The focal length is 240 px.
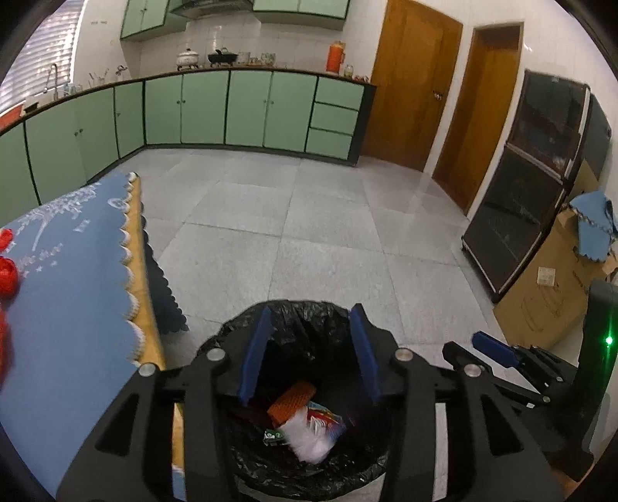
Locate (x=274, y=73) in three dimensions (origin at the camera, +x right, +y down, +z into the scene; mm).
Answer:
(-293, -1447, 1493)

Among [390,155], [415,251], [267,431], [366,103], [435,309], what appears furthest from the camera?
[390,155]

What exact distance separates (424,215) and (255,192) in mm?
1169

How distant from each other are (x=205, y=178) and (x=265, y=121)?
29.59 inches

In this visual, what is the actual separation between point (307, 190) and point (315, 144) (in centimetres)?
66.7

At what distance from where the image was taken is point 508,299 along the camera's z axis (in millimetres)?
838

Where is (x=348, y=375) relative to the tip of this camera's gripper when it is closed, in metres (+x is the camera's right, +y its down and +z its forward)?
(0.081, 0.225, 0.325)

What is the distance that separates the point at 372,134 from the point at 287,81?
3.811ft

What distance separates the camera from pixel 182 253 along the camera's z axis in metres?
0.898

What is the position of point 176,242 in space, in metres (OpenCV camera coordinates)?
(-0.598, -0.049, 0.941)

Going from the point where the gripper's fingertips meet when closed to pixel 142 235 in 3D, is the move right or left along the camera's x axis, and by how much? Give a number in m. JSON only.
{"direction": "left", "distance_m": 0.202}

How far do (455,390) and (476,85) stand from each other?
294.4 centimetres

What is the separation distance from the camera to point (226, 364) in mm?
76

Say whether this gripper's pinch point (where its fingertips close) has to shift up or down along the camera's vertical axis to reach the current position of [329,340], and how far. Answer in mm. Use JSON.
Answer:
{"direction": "down", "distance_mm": 129}

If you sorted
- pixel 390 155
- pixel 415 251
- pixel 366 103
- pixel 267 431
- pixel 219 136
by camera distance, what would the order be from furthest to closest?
pixel 390 155, pixel 219 136, pixel 366 103, pixel 415 251, pixel 267 431

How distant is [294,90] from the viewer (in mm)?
1595

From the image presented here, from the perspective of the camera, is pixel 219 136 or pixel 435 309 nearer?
pixel 435 309

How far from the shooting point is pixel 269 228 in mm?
1120

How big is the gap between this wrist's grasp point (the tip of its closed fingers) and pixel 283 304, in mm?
303

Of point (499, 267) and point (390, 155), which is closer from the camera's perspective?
point (499, 267)

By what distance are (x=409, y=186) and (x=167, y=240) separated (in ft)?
6.396

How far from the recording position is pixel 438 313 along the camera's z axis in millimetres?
872

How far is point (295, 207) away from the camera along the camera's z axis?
4.324 feet

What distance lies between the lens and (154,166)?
61.06 inches

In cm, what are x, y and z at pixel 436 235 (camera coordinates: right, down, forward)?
(80.4, -11.5, 137.0)

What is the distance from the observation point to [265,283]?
862 millimetres

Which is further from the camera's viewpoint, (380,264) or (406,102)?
(406,102)
